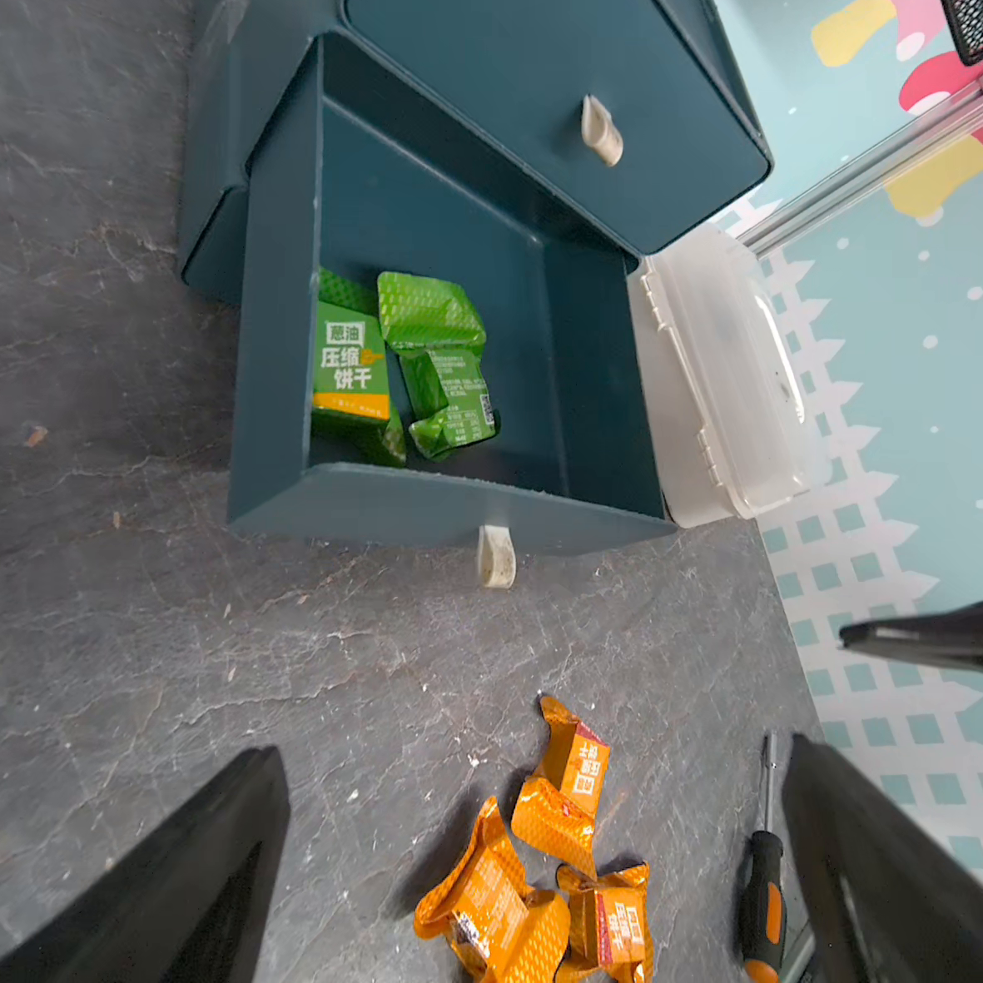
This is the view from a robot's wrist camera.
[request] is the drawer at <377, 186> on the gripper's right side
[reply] no
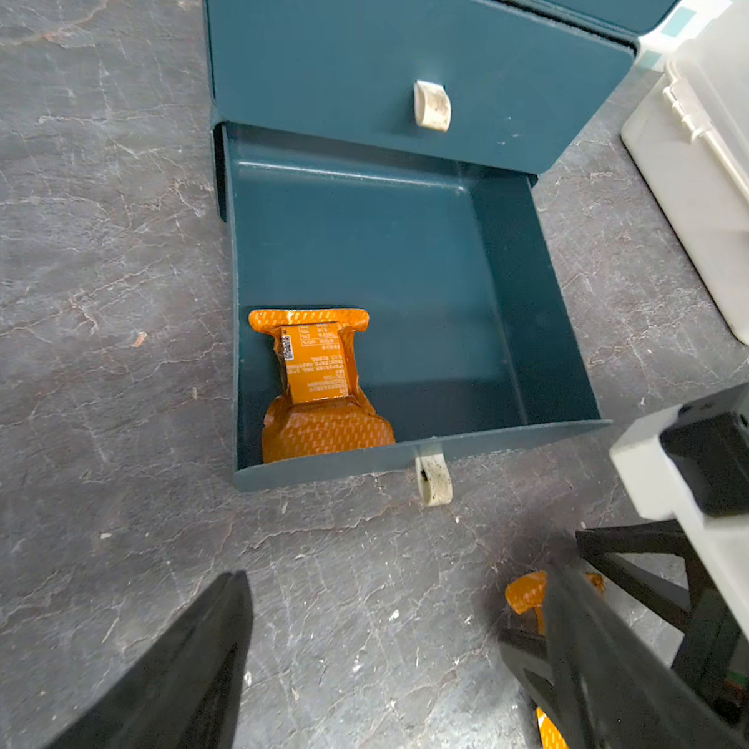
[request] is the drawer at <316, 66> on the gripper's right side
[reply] no
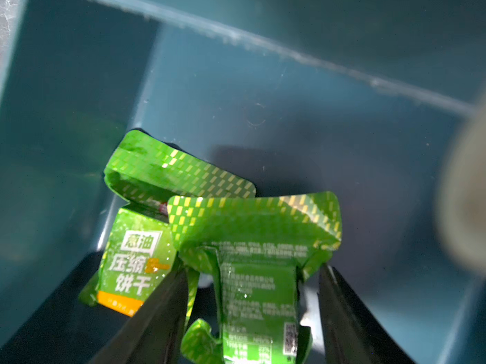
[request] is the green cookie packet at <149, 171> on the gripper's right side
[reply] no
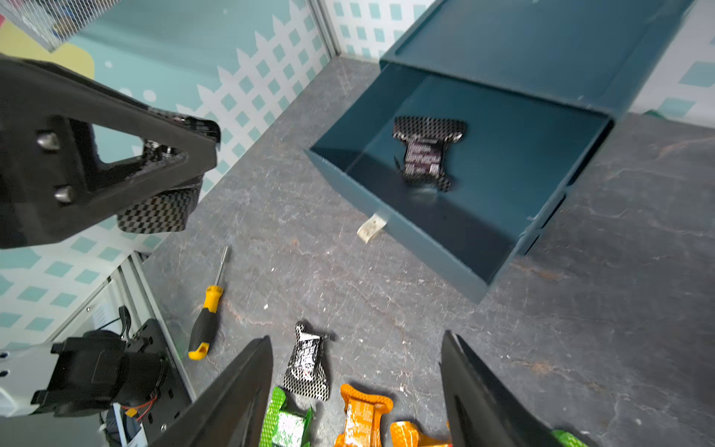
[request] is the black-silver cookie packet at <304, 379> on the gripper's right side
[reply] no
